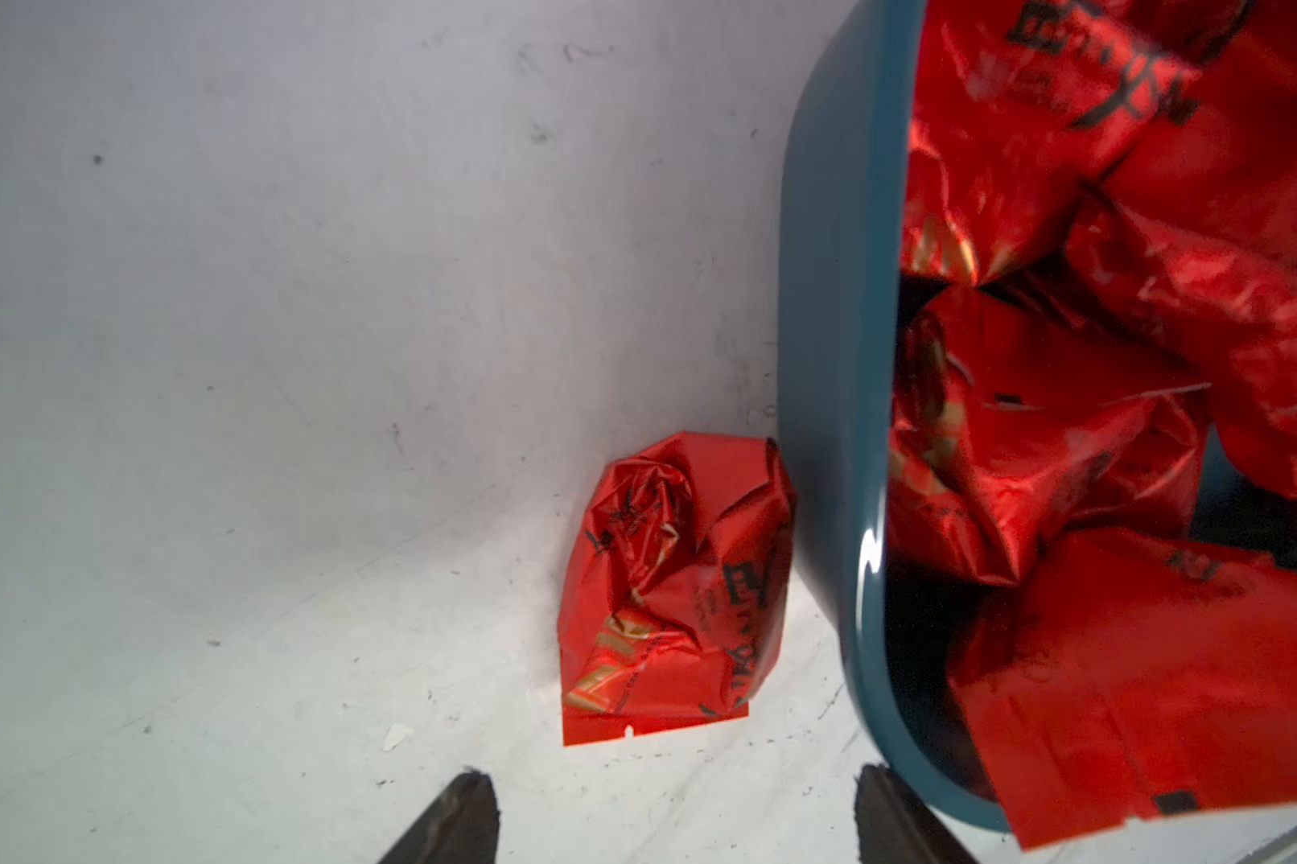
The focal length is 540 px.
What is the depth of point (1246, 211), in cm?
9.2
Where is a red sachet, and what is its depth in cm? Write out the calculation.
Pixel: (676, 585)
Opposite edges: (564, 585), (786, 599)
Span in pixels = sqrt((786 - 564)^2 + (599 - 585)^2) = 222 px
True span ≈ 4.9 cm
Distance from the camera = focal length * true span / span in pixels = 540 * 4.9 / 222 = 11.9 cm
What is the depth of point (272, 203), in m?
0.106
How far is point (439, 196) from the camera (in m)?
0.111
